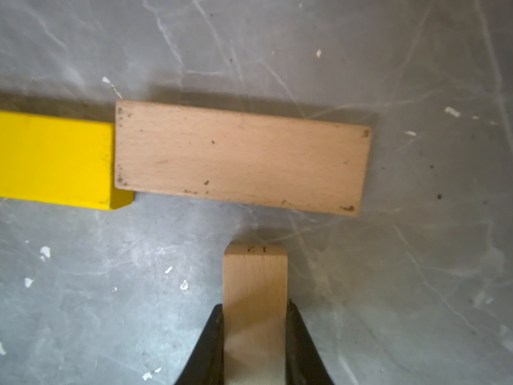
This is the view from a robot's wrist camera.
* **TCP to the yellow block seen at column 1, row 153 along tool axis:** 0.6 inches.
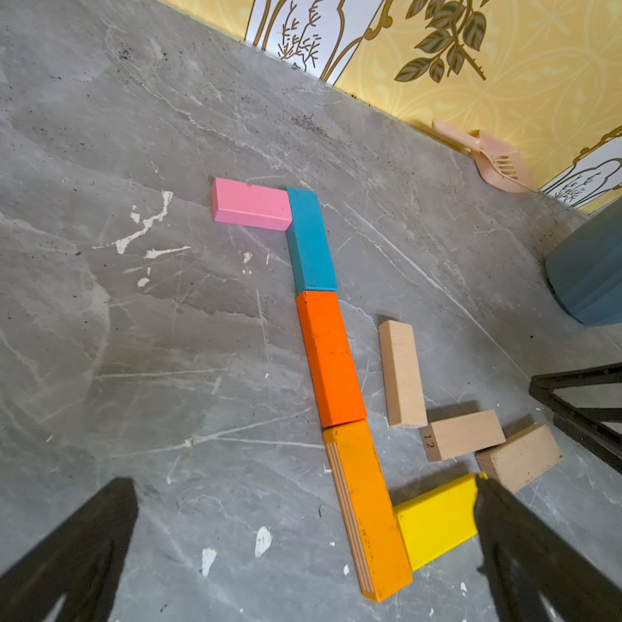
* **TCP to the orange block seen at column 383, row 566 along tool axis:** 2.0 inches.
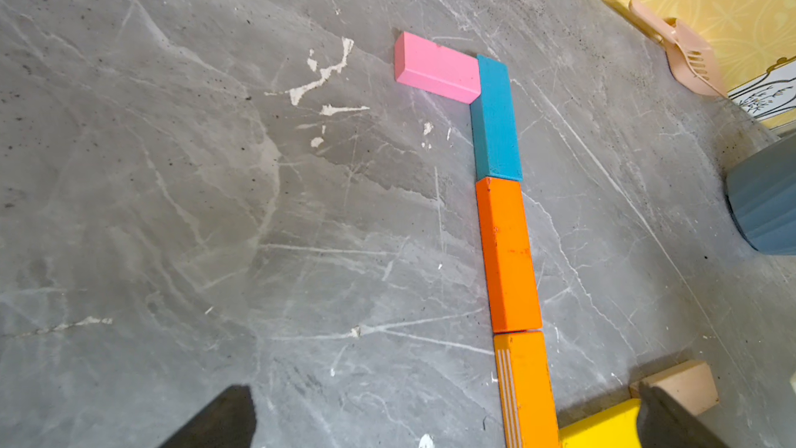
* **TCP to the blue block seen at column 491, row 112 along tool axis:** 8.1 inches.
